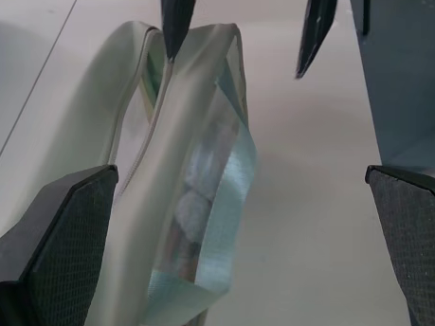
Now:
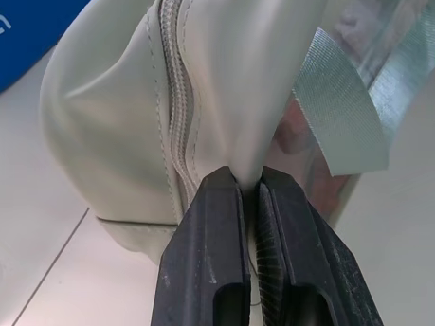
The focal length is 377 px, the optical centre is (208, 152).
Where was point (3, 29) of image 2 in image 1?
out of view
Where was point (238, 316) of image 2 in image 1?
on the gripper
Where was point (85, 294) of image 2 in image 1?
out of view
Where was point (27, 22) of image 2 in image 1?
out of view
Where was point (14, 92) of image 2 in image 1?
out of view
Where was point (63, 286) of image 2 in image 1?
out of view
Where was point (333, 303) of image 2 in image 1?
on the gripper
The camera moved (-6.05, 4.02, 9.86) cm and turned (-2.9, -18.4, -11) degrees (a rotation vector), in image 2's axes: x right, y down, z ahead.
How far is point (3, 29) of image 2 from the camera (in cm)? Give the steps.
Same point in image 1: out of view, so can't triangulate
Estimated depth ≈ 31.5 cm
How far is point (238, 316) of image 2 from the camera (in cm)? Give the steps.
Same point in image 1: it moves with the camera, so can't triangulate
Estimated depth ≈ 6.2 cm
